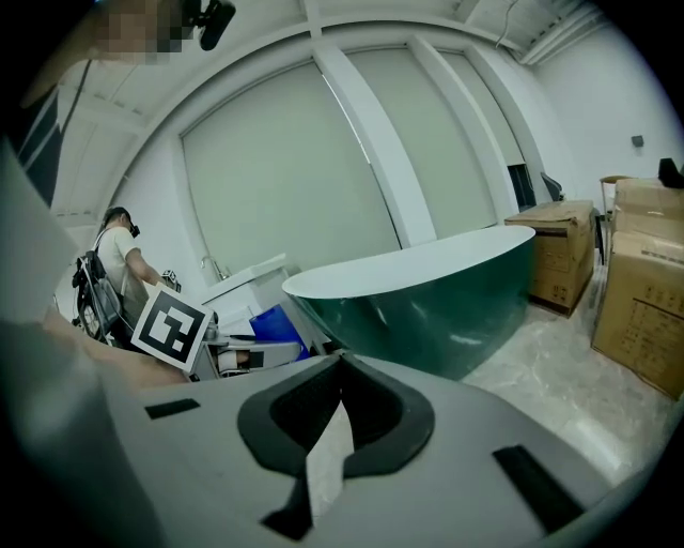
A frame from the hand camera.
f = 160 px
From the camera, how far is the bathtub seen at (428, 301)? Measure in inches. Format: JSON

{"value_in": 14.4}

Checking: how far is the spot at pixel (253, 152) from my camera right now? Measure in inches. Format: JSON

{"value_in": 39.9}

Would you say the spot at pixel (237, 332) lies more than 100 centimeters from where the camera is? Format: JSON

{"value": false}

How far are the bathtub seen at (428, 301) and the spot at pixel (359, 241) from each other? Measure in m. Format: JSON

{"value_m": 0.861}

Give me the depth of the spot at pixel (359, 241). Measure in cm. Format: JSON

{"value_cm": 116.5}

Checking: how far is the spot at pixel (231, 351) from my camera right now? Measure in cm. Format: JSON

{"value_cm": 14.1}

